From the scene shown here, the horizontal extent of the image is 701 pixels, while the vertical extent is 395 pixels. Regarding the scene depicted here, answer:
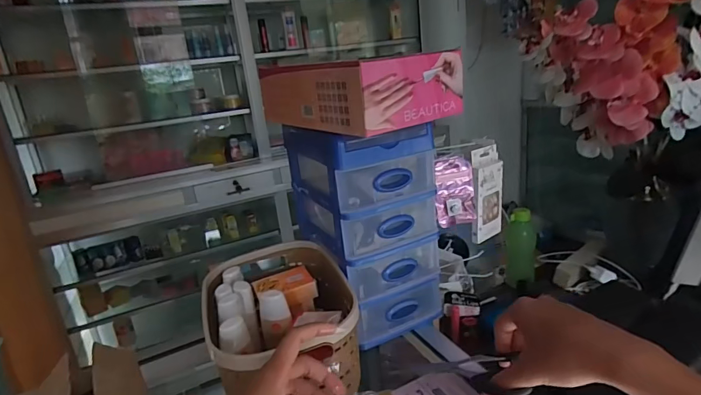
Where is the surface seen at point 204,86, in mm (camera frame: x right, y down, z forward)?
(-632, -481, 1773)

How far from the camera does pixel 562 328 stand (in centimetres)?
30.3

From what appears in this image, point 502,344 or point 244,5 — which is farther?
point 244,5

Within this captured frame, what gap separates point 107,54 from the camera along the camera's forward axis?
1716 mm

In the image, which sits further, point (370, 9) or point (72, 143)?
point (370, 9)

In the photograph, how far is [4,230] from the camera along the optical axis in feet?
4.135

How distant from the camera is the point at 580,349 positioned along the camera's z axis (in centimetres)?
28.8

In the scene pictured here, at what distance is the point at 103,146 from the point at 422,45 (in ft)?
5.233

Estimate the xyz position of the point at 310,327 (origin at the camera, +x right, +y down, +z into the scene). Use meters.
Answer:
(-0.035, 0.111, 0.353)

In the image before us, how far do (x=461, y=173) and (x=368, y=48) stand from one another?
66.90 inches

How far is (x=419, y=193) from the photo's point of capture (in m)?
0.504

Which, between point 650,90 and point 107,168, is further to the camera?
point 107,168

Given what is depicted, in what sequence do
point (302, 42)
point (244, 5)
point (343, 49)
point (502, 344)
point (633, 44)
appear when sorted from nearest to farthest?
point (502, 344)
point (633, 44)
point (244, 5)
point (302, 42)
point (343, 49)

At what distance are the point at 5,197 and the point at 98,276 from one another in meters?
0.478

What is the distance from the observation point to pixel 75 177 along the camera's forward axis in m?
1.619

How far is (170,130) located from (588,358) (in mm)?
1797

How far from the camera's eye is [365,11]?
2065 millimetres

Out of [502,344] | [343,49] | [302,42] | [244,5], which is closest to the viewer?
[502,344]

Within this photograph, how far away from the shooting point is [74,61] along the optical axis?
1565mm

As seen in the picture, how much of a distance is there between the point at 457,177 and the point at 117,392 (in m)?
0.470

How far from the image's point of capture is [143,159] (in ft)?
5.683

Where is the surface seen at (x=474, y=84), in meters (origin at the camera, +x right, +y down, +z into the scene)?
(0.788, -0.717, 2.605)

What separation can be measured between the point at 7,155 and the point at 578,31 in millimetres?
1727
